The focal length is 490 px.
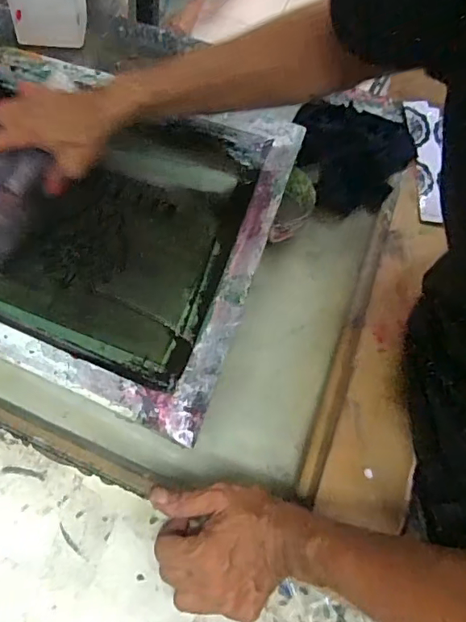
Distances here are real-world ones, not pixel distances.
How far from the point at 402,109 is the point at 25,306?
0.534m

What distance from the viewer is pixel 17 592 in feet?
1.400

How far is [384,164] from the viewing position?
0.615m

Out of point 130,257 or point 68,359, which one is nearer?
point 68,359

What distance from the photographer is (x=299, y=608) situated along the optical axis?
1.539 ft

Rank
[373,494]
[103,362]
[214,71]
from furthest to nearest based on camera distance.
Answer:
1. [373,494]
2. [103,362]
3. [214,71]

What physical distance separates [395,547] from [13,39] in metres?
0.725

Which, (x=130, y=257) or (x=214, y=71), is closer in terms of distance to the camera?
(x=214, y=71)

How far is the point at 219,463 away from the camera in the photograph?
0.526 meters

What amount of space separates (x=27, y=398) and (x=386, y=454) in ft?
1.194

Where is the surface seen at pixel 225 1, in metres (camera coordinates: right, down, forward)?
(-0.032, -1.191, 1.766)

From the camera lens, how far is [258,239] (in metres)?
0.487

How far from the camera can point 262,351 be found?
58.3cm

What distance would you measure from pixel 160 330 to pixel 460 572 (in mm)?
281

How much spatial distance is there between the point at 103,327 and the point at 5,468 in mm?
160

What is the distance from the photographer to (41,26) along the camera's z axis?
1.902 feet

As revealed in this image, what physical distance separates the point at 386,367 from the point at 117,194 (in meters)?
0.339

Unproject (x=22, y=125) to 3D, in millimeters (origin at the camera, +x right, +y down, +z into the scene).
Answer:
(-196, -175, 411)

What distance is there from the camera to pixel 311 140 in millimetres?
598

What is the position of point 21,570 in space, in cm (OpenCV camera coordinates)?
(-18.9, 22.4, 43.2)

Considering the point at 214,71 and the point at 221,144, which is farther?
the point at 221,144

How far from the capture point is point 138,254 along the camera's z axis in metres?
0.509

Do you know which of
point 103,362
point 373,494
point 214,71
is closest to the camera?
point 214,71
